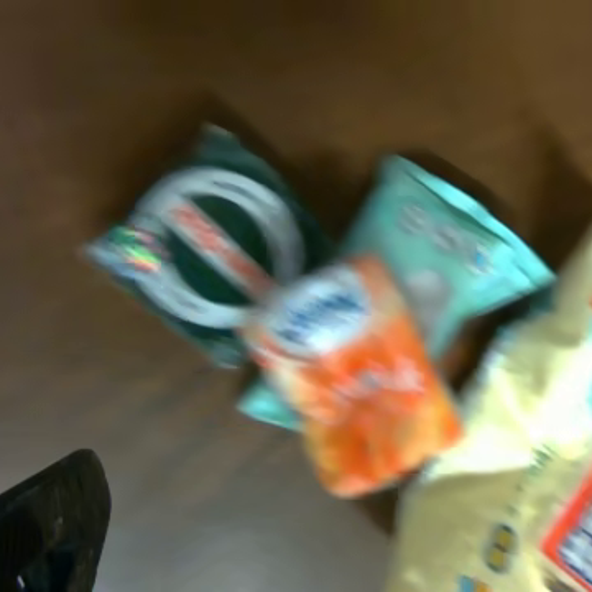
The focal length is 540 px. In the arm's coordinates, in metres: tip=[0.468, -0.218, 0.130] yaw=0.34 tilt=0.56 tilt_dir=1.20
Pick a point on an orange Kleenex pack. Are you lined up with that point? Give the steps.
Orange Kleenex pack: pixel (333, 331)
Where the gripper would land: (244, 375)
Offset right in the image: about 0.020 m
Offset up in the image: about 0.021 m
Image right, in the arm's axes = (cos(yaw), sin(yaw)) = (cos(0.34), sin(0.34)) = (0.943, 0.333)
Image up, in the arm's axes = (-sin(yaw), cos(yaw)) = (-0.333, 0.943)
Move = offset right * image right + offset up * image up = 0.020 * (0.943, 0.333) + 0.021 * (-0.333, 0.943) = (0.012, 0.026) m
Goal = tip + move = (0.468, -0.218) + (0.012, 0.026) = (0.480, -0.192) m
Length of the move = sqrt(0.012^2 + 0.026^2) = 0.029 m
Lined up (within 0.02 m)? 0.029 >= 0.02, so no
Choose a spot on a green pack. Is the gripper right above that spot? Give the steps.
Green pack: pixel (219, 239)
Where the gripper would land: (244, 375)
Offset right in the image: about -0.013 m
Offset up in the image: about 0.052 m
Image right, in the arm's axes = (cos(yaw), sin(yaw)) = (cos(0.34), sin(0.34)) = (0.943, 0.333)
Image up, in the arm's axes = (-sin(yaw), cos(yaw)) = (-0.333, 0.943)
Move = offset right * image right + offset up * image up = -0.013 * (0.943, 0.333) + 0.052 * (-0.333, 0.943) = (-0.030, 0.045) m
Goal = tip + move = (0.468, -0.218) + (-0.030, 0.045) = (0.438, -0.173) m
Length of the move = sqrt((-0.030)^2 + 0.045^2) = 0.054 m
Lined up (within 0.02 m)? 0.054 >= 0.02, so no
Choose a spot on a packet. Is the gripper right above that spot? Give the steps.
Packet: pixel (461, 262)
Where the gripper would land: (244, 375)
Offset right in the image: about 0.082 m
Offset up in the image: about 0.047 m
Image right, in the arm's axes = (cos(yaw), sin(yaw)) = (cos(0.34), sin(0.34)) = (0.943, 0.333)
Image up, in the arm's axes = (-sin(yaw), cos(yaw)) = (-0.333, 0.943)
Move = offset right * image right + offset up * image up = 0.082 * (0.943, 0.333) + 0.047 * (-0.333, 0.943) = (0.062, 0.072) m
Goal = tip + move = (0.468, -0.218) + (0.062, 0.072) = (0.530, -0.146) m
Length of the move = sqrt(0.062^2 + 0.072^2) = 0.095 m
Lined up (within 0.02 m)? 0.095 >= 0.02, so no
